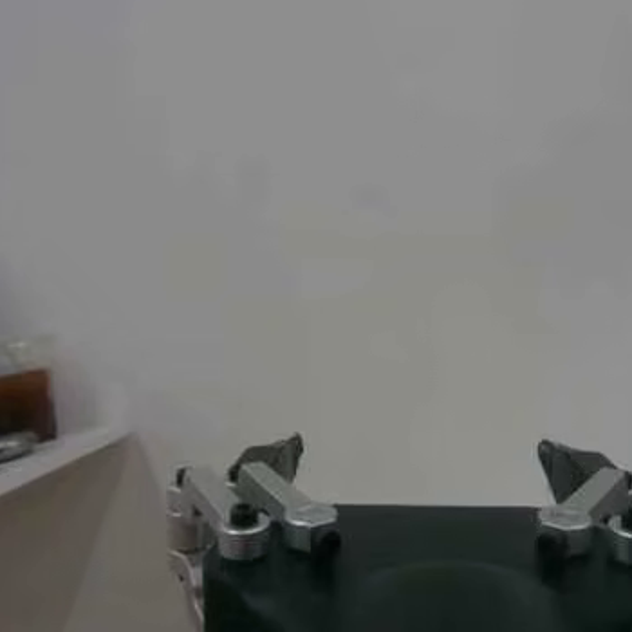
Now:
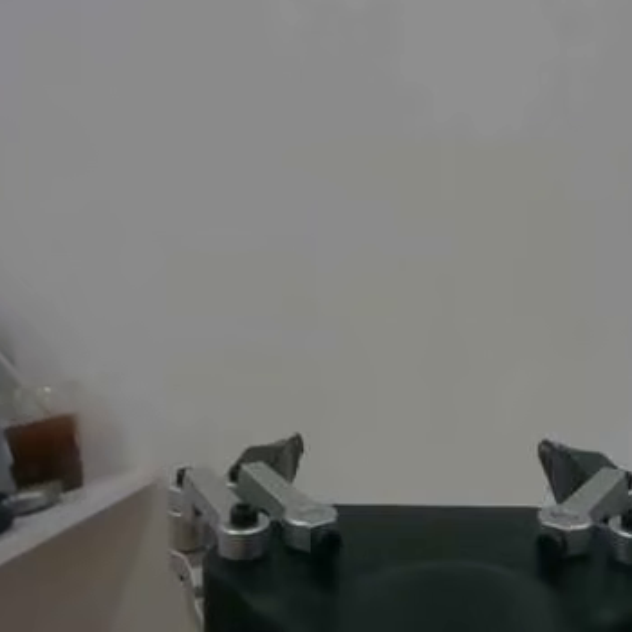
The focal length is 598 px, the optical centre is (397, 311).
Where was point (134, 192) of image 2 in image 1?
[106, 153]
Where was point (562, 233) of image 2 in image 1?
[520, 204]
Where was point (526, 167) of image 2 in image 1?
[488, 139]
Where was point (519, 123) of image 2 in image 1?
[483, 96]
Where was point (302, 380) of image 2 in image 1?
[270, 339]
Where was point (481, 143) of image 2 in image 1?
[446, 115]
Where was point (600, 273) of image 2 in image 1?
[555, 243]
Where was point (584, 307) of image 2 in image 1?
[539, 275]
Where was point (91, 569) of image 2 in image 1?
[65, 517]
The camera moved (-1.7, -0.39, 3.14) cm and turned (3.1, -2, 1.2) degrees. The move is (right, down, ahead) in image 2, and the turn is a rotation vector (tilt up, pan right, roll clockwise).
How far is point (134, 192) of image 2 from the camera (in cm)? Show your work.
Match in image 1: (106, 153)
Lens distortion: small
With the camera's turn undone = (106, 153) rotated by (-3.1, 2, -1.2) degrees = (132, 195)
Disparity in y = 195 - 192 = 3 px, too small to triangulate
Depth ≈ 71.5 cm
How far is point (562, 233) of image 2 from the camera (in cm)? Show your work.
Match in image 1: (520, 204)
Lens distortion: small
With the camera's turn undone = (520, 204) rotated by (-3.1, 2, -1.2) degrees = (539, 234)
Disparity in x = 539 - 562 = -23 px
Pixels from centre = 539 - 397 = 142 px
Depth = (focal length · move right - pixels from centre · move ahead) / disparity = (598 · (-1.7) - 142 · 3.14) / (-23) = (-1016.6 - 445.88) / (-23) = -1462.48 / (-23) = 63.6 cm
